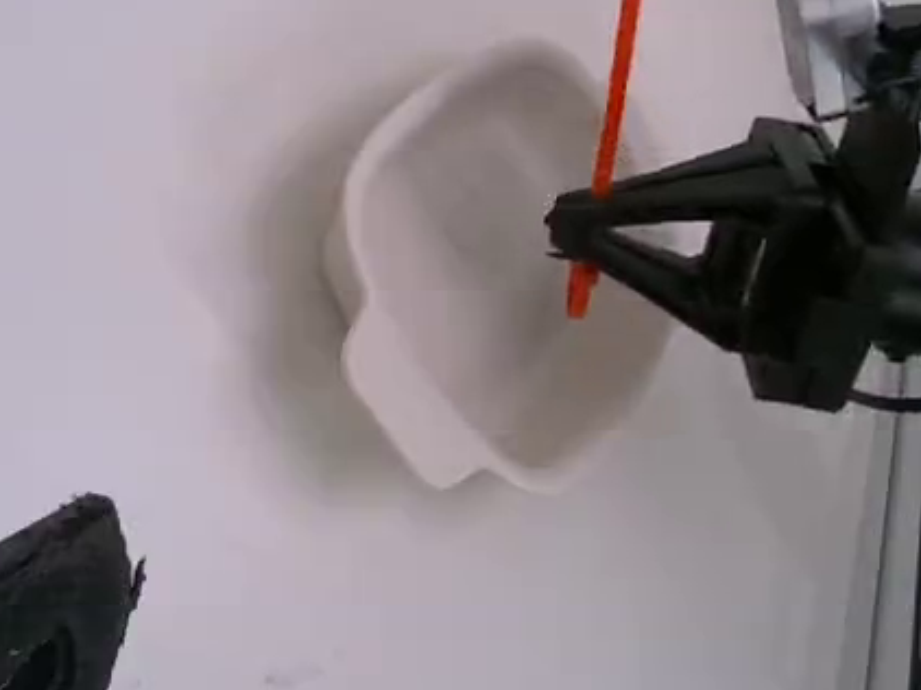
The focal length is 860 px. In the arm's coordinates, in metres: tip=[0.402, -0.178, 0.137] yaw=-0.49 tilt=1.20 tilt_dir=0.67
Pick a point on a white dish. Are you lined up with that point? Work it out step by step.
White dish: at (396, 420)
Going straight down, the gripper lands at: (22, 655)
Offset right in the image ≈ 0.070 m
Offset up in the image ≈ 0.064 m
Image right, in the arm's axes = (cos(yaw), sin(yaw)) = (cos(-0.49), sin(-0.49)) = (0.882, -0.471)
Image up, in the arm's axes = (-sin(yaw), cos(yaw)) = (0.471, 0.882)
Move = offset right × image right + offset up × image up = 0.070 × (0.882, -0.471) + 0.064 × (0.471, 0.882) = (0.092, 0.023) m
New position = tip + move = (0.402, -0.178) + (0.092, 0.023) = (0.494, -0.155) m
Length of the move = √(0.092² + 0.023²) = 0.095 m
Lined up (within 0.02 m)? 0.095 ≥ 0.02, so no
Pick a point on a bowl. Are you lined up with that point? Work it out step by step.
Bowl: at (396, 354)
Going straight down, the gripper lands at: (22, 655)
Offset right in the image ≈ 0.067 m
Offset up in the image ≈ 0.083 m
Image right, in the arm's axes = (cos(yaw), sin(yaw)) = (cos(-0.49), sin(-0.49)) = (0.882, -0.471)
Image up, in the arm's axes = (-sin(yaw), cos(yaw)) = (0.471, 0.882)
Move = offset right × image right + offset up × image up = 0.067 × (0.882, -0.471) + 0.083 × (0.471, 0.882) = (0.098, 0.042) m
New position = tip + move = (0.402, -0.178) + (0.098, 0.042) = (0.500, -0.136) m
Length of the move = √(0.098² + 0.042²) = 0.107 m
Lined up (within 0.02 m)? 0.107 ≥ 0.02, so no
